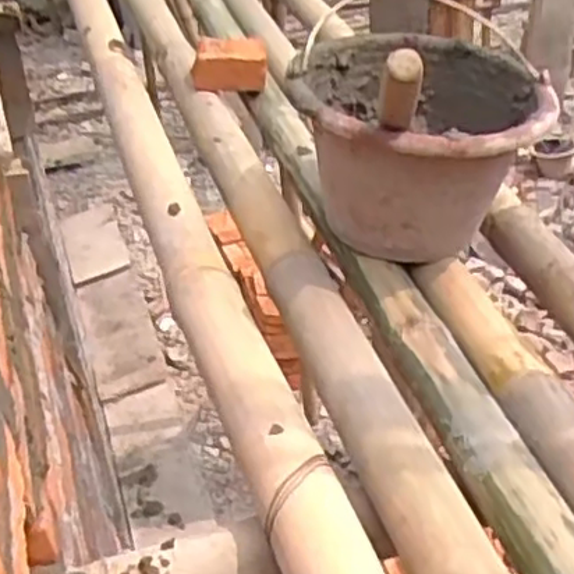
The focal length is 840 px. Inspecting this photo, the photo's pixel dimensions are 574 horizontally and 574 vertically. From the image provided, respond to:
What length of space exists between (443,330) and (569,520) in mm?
211

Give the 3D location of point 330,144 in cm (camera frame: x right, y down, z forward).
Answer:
(3.9, -12.6, 74.6)

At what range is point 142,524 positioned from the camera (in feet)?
9.219

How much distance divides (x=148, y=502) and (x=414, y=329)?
2277 millimetres

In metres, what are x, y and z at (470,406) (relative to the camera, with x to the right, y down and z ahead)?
(0.148, 0.096, 0.672)

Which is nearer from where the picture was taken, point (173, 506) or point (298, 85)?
point (298, 85)

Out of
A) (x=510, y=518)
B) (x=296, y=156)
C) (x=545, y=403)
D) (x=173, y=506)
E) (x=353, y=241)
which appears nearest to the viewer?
(x=510, y=518)

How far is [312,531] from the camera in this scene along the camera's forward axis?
56.9cm

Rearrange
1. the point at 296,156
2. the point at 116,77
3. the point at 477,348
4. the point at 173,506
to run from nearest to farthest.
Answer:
1. the point at 477,348
2. the point at 296,156
3. the point at 116,77
4. the point at 173,506

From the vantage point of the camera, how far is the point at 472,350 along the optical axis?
28.75 inches

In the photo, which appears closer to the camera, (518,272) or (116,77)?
(518,272)

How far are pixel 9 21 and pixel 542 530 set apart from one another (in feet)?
4.949

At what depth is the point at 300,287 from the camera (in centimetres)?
77.2

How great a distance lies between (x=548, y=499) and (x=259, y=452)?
21.1cm

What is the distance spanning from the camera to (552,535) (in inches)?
22.46

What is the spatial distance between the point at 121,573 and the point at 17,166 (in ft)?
2.445

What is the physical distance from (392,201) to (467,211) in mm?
75

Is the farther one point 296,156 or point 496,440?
point 296,156

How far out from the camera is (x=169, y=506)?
2839 millimetres

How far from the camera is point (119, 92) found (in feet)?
3.700

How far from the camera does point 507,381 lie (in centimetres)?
69.6

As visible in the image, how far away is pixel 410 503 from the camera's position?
586 mm

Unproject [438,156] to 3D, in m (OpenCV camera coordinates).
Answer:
(0.125, -0.107, 0.695)
